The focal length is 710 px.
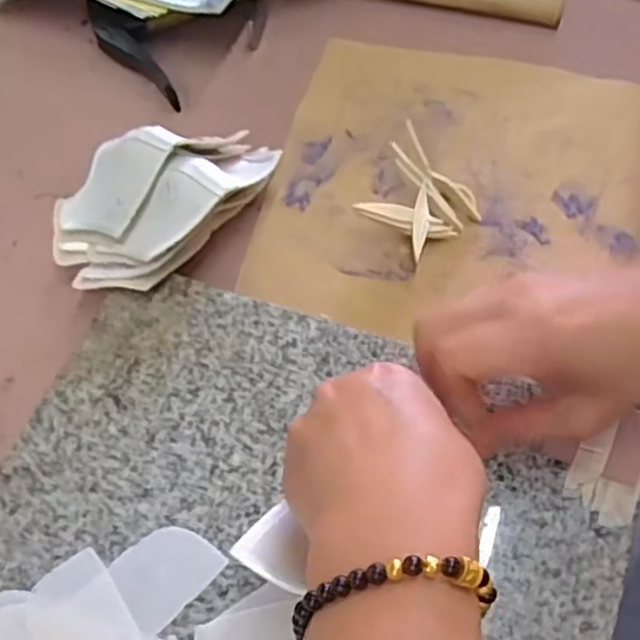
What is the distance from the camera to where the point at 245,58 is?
554 millimetres

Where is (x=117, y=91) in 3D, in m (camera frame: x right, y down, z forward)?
(-0.136, -0.152, 0.538)

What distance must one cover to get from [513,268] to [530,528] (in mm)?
171

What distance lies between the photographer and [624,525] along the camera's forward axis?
0.308 metres

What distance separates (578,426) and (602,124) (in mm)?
286

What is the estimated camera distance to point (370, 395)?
0.842 feet

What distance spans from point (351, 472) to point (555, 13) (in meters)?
0.443

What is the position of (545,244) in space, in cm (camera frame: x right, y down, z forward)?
(14.1, -4.4, 43.6)

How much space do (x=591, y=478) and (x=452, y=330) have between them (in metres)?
0.113

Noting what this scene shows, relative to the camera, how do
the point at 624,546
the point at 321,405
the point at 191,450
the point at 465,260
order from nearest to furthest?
the point at 321,405, the point at 624,546, the point at 191,450, the point at 465,260

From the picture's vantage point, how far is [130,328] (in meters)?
0.394

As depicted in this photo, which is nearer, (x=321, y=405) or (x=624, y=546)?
(x=321, y=405)

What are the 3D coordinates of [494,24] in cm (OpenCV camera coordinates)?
(13.3, -21.4, 55.4)

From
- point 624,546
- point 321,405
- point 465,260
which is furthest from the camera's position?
point 465,260

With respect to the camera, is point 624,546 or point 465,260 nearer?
point 624,546

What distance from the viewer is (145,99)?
1.745ft

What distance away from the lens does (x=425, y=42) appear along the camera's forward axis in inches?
21.63

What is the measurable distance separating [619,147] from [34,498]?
417 mm

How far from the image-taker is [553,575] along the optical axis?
298 mm

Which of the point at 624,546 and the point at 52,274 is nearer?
the point at 624,546

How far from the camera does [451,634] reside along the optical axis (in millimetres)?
178

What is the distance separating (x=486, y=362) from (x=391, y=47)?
350 millimetres

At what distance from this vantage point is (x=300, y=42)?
1.848 ft
